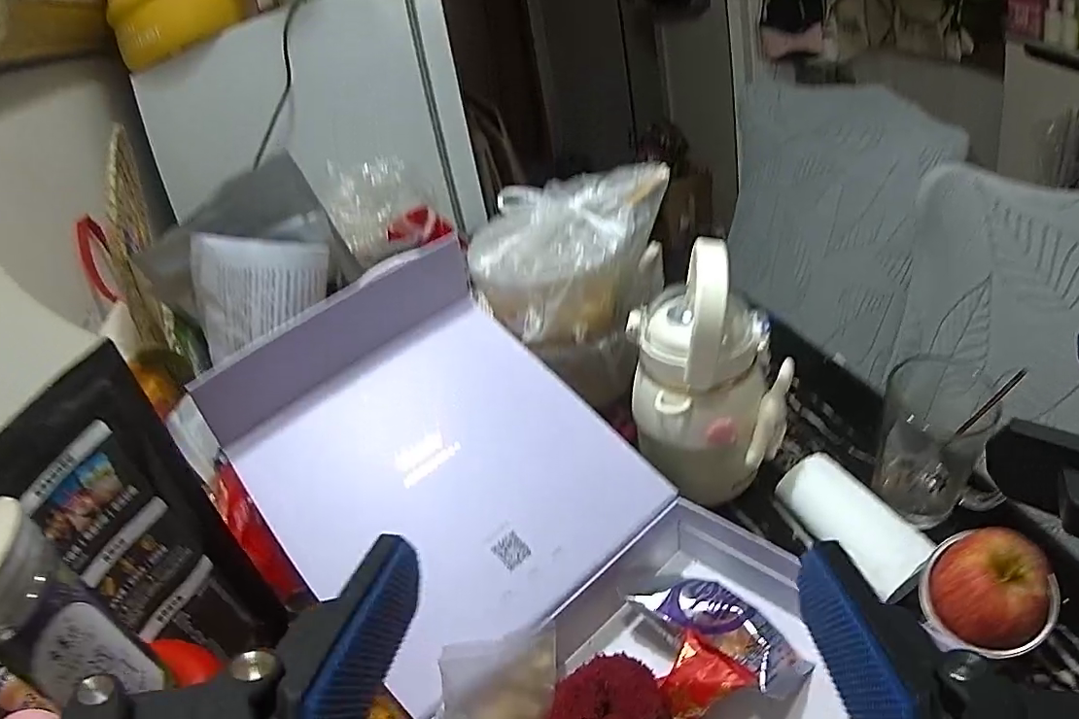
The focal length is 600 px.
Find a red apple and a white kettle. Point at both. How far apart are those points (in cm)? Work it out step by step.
Red apple: at (986, 578), depth ≈ 27.5 cm
White kettle: at (711, 416), depth ≈ 39.0 cm
Offset across the image ≈ 17.1 cm
Depth offset = 39.0 − 27.5 = 11.5 cm
Distance = √(offset across the image² + depth offset²) = √(17.1² + 11.5²) = 20.6 cm
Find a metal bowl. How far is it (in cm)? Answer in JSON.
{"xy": [954, 539], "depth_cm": 33.0}
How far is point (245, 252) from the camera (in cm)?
42.9
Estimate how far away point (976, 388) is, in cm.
36.9
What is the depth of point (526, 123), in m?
3.639
